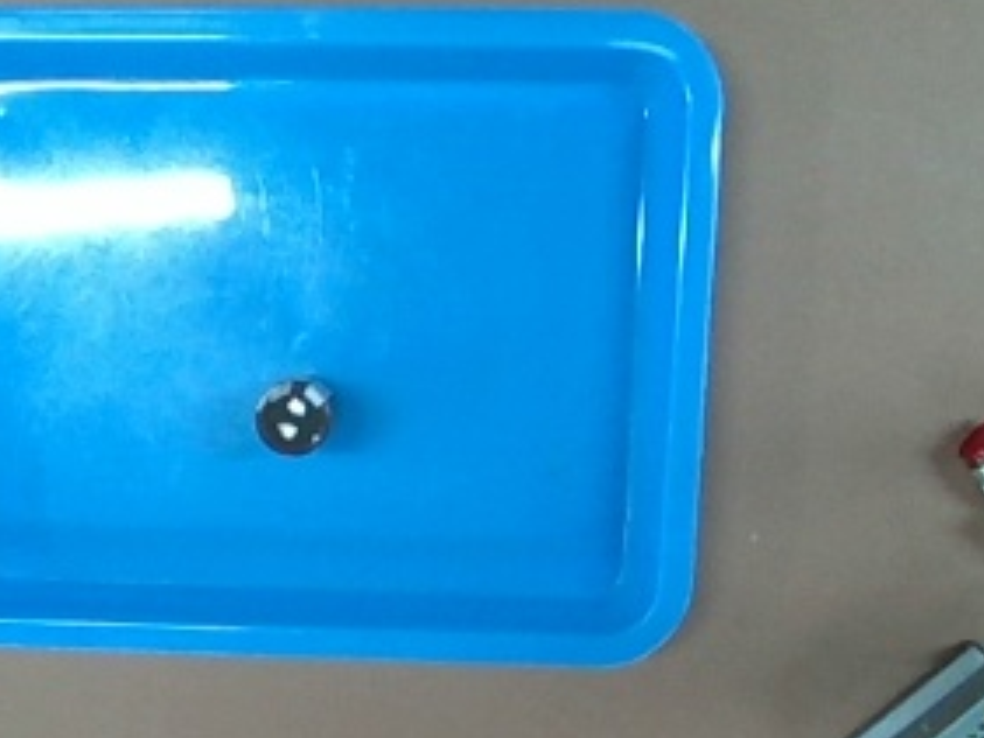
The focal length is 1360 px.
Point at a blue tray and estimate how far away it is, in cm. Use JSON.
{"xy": [439, 215], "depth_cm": 57.3}
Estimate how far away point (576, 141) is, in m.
0.564
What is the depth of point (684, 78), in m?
0.530
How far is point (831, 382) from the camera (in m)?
0.578
